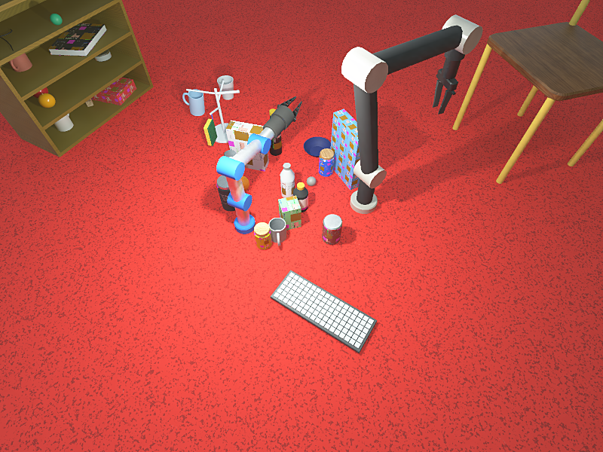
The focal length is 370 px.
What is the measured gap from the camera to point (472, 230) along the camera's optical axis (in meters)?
1.487

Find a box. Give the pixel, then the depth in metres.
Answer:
[290, 212], 1.399 metres

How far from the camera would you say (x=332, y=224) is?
136.8cm

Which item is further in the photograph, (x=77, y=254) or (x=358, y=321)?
(x=77, y=254)

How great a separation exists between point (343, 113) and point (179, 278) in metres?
0.900

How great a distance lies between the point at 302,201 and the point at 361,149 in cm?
34.2

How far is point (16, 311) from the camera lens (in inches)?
50.62

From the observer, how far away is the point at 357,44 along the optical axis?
7.669ft

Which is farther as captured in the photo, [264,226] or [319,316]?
[264,226]

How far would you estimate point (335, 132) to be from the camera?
1.524 m

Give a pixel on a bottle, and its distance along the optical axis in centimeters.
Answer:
[287,181], 149.4 centimeters

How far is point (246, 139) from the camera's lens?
155.2 cm

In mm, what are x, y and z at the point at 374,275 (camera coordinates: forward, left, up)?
(1367, -271, -184)

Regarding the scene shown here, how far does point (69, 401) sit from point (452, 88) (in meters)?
1.601

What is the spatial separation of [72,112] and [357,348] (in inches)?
72.41

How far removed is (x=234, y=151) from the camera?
1566mm

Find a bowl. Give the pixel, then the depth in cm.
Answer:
(316, 145), 177.6 cm

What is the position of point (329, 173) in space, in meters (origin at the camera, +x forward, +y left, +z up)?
(1.642, -0.123, 0.234)

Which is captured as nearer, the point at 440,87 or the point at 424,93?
the point at 440,87

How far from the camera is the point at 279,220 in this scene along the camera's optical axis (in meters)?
1.433
